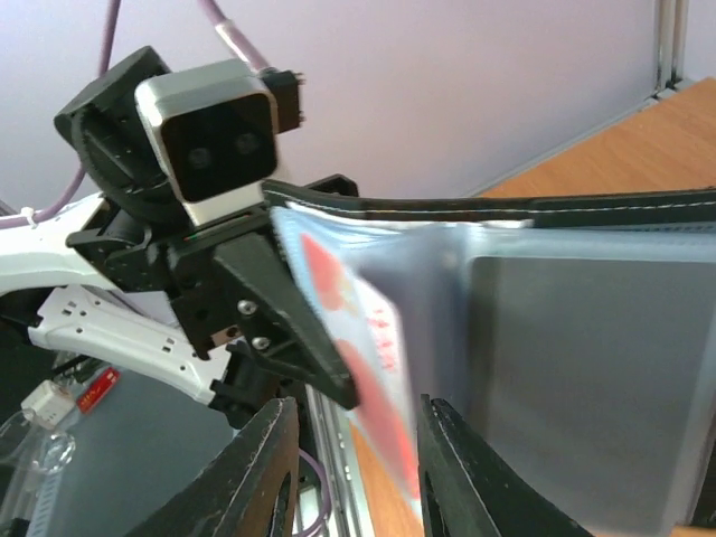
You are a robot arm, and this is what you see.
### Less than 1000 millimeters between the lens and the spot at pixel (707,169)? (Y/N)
Y

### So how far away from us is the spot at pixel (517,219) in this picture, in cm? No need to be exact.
The spot at pixel (517,219) sits 9 centimeters from the camera.

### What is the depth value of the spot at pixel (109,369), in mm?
Seen from the camera, the spot at pixel (109,369) lies at a depth of 835 millimeters.

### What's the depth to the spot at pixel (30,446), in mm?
The depth of the spot at pixel (30,446) is 738 millimeters.

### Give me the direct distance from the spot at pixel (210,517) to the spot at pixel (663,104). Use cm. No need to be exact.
In the real scene, the spot at pixel (210,517) and the spot at pixel (663,104) are separated by 84 centimeters, point to point.

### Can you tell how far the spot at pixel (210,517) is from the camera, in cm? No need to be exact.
The depth of the spot at pixel (210,517) is 5 centimeters.

